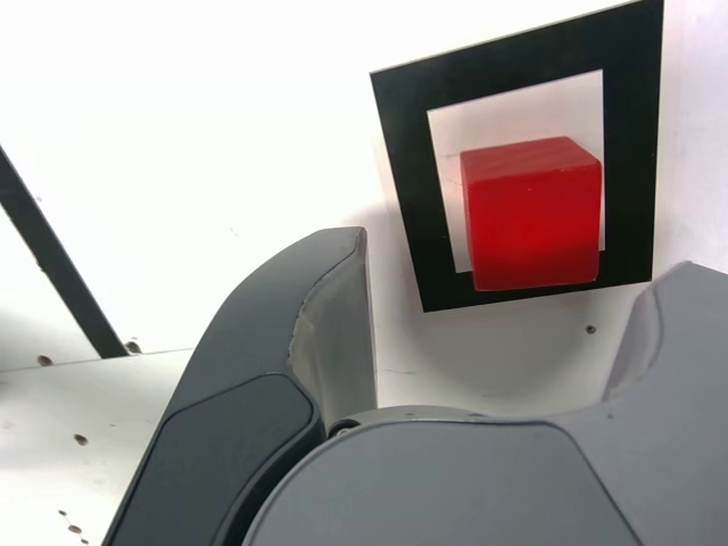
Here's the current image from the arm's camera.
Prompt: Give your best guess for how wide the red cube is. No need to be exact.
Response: 4 cm.

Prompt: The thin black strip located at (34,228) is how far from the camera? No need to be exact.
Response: 22 cm.

